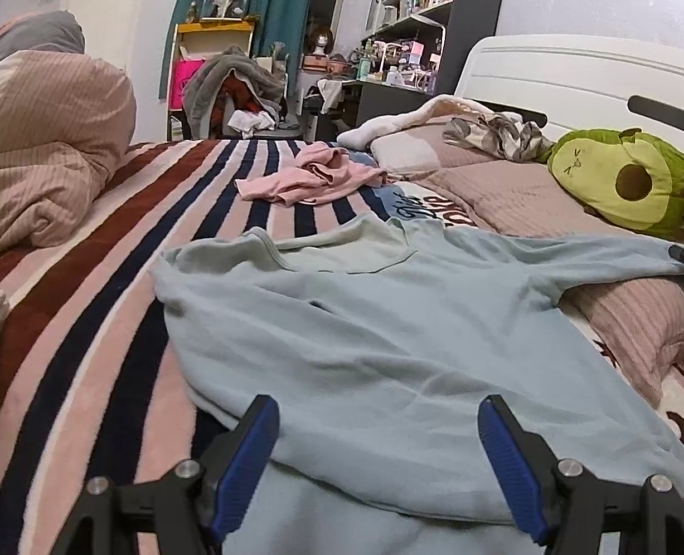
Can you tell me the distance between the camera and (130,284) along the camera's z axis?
1.007 feet

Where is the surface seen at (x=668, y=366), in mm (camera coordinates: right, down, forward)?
(354, 88, 235)

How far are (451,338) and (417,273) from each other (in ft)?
0.341

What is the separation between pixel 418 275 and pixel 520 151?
22.54 inches

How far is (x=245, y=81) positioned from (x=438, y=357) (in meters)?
1.924

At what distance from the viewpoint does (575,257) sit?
35.7 centimetres

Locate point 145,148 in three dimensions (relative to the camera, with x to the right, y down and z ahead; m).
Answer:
(-0.657, -0.438, 0.944)

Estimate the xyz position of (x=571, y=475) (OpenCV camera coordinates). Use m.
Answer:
(0.054, 0.047, 0.058)

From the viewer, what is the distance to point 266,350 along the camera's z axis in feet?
0.660

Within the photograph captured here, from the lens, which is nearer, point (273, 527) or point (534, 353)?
point (273, 527)

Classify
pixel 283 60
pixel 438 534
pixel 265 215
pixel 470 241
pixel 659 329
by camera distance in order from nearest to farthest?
pixel 438 534
pixel 659 329
pixel 470 241
pixel 265 215
pixel 283 60

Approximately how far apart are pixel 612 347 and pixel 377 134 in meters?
0.979

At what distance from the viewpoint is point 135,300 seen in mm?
282

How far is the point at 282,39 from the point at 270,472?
2975mm

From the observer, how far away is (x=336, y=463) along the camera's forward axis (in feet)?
0.487

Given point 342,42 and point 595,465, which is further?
point 342,42

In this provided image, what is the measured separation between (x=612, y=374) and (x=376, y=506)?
10.37 inches

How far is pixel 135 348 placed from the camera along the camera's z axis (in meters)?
0.228

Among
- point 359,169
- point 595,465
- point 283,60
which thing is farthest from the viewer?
point 283,60

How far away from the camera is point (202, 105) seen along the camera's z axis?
1642 millimetres

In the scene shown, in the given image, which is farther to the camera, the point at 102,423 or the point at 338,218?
the point at 338,218

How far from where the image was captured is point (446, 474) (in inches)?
5.69

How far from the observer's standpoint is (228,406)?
0.171m
